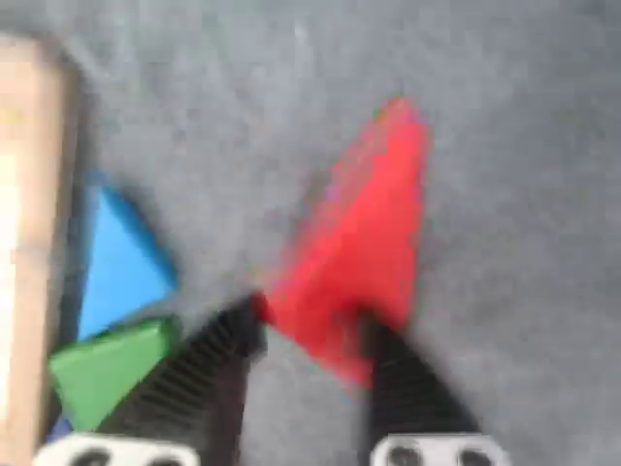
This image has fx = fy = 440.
please estimate depth for the point at (588, 304)
134 millimeters.
what is distance of the point at (121, 349) to the camera
123 millimeters.
Estimate the distance between the camera and the point at (202, 191).
118 millimeters.
depth of the point at (340, 64)
108 millimeters.
Tell me the distance from the viewpoint to the point at (475, 294).
132 millimeters.
What's the depth to the point at (338, 245)?
110 millimeters.
Could you estimate how far the point at (570, 240) is from the camera?
127 millimeters.
I'd like to know the distance between the point at (588, 304) and the point at (570, 240).
23 millimeters.
